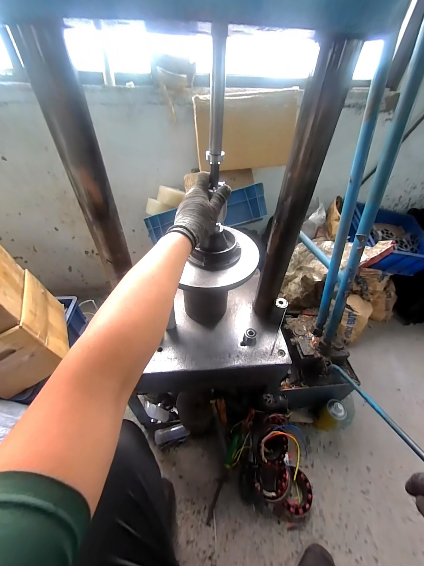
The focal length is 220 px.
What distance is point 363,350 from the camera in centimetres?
109.4

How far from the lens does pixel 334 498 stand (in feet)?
2.36

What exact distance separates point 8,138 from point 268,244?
3.356 feet

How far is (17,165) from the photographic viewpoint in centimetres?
87.0

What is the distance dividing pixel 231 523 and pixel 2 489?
799 millimetres

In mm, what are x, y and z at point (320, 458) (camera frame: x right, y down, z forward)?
(383, 621, 790)

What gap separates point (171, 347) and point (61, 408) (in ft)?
1.34

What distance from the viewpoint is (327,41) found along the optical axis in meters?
0.30

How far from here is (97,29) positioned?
68.3 centimetres

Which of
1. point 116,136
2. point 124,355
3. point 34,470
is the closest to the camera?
point 34,470

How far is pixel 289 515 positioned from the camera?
675mm

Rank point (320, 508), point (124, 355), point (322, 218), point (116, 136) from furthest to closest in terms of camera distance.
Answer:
1. point (322, 218)
2. point (116, 136)
3. point (320, 508)
4. point (124, 355)

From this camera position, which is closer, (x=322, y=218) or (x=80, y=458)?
(x=80, y=458)

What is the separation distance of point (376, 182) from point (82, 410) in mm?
588

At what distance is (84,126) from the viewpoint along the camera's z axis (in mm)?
348

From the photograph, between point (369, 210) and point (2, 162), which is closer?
point (369, 210)

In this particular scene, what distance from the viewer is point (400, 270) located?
3.553 ft

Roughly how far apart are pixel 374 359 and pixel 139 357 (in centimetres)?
121.9

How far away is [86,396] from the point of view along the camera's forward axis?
20.5 centimetres

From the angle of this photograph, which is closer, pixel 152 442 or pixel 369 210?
pixel 369 210

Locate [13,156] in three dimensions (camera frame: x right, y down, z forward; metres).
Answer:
(-0.755, -0.482, 0.850)

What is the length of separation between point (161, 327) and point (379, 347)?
1.22 m

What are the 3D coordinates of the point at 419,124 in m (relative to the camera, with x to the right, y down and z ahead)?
(0.828, -0.633, 0.892)
